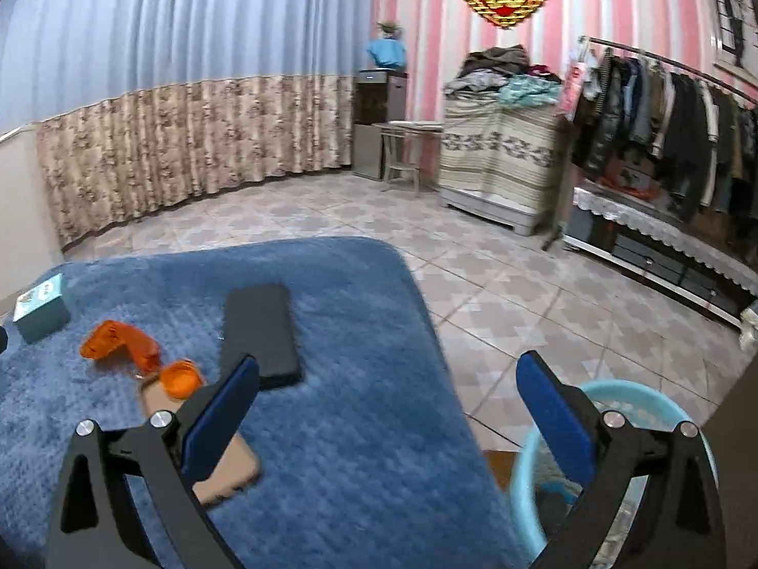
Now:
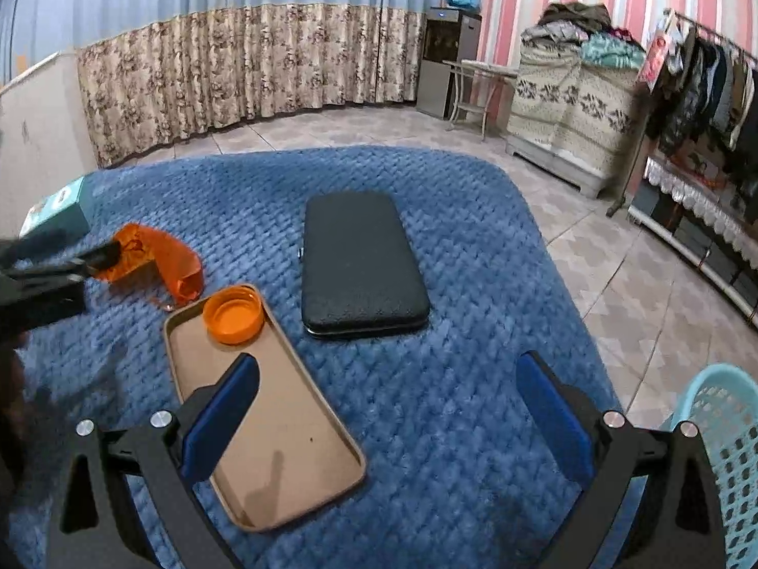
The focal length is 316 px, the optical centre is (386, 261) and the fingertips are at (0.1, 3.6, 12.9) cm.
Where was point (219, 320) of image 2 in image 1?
[171, 383]
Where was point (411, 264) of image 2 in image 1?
[289, 338]
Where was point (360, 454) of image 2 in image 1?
[254, 458]
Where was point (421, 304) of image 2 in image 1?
[294, 366]
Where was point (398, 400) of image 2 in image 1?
[281, 428]
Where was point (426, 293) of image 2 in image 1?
[301, 357]
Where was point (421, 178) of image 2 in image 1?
[314, 266]
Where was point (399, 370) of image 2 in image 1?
[282, 409]
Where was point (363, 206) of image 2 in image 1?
[264, 297]
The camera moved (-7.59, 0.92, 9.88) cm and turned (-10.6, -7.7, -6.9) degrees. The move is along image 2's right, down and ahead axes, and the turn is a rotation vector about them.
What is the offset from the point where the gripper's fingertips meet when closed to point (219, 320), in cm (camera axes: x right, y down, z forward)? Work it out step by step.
Same point in image 1: (171, 383)
Lens distortion: too large to triangulate
Depth: about 17.9 cm
Right of the camera: about -10.7 cm
Down from the camera: about 3.8 cm
Offset = (right, down, depth) - fingertips = (-10.7, 3.8, 17.9) - (0.1, 3.6, 12.9) = (-10.8, 0.2, 5.0) cm
Between the fingers? no
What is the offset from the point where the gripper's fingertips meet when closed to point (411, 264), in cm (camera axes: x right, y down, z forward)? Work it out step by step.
Same point in image 1: (289, 338)
Lens distortion: too large to triangulate
Depth: about 22.1 cm
Right of the camera = (x - centre x) * depth / focal length = (411 - 386) * 22.1 / 316 = 1.7 cm
Down from the camera = (y - centre y) * depth / focal length = (264 - 261) * 22.1 / 316 = 0.2 cm
Offset = (right, down, depth) - fingertips = (1.7, 0.2, 22.1) - (0.1, 3.6, 12.9) = (1.6, -3.4, 9.2) cm
Between the fingers? no
